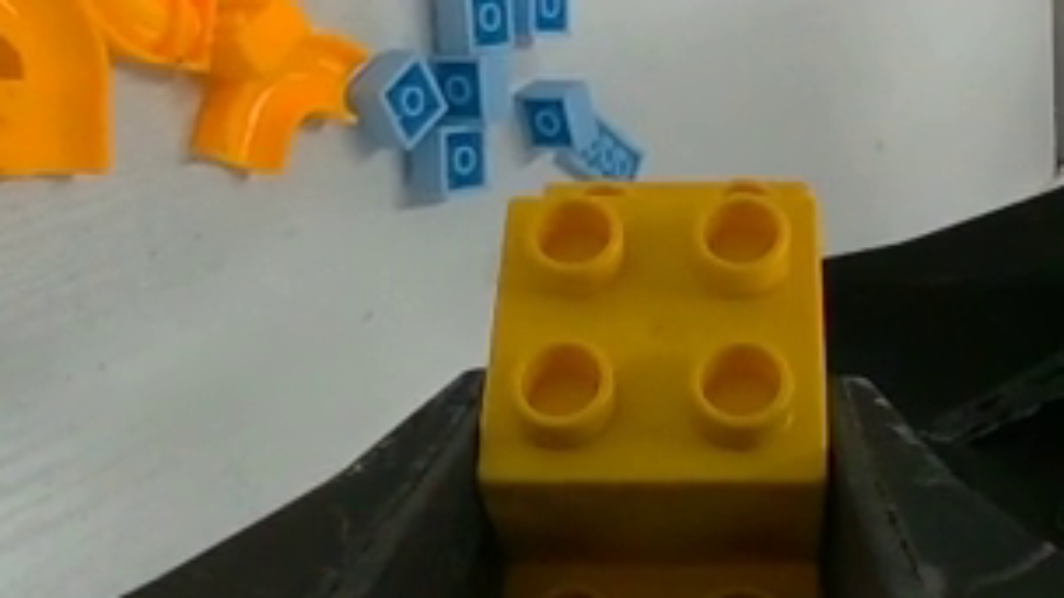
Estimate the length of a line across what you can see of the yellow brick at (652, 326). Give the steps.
Real span ≈ 3.7 cm
Edges: (652, 187), (652, 557)
Span in pixels = 557 - 187 = 370 px
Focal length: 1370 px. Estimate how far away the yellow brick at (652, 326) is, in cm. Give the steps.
Distance from the camera = focal length · real span / span in pixels = 1370 · 3.7 / 370 = 13.7 cm
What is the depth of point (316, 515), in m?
0.100
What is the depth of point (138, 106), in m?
0.251
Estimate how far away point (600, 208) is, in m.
0.135
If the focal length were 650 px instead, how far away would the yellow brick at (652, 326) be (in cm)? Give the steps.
Distance from the camera = focal length · real span / span in pixels = 650 · 3.7 / 370 = 6.5 cm
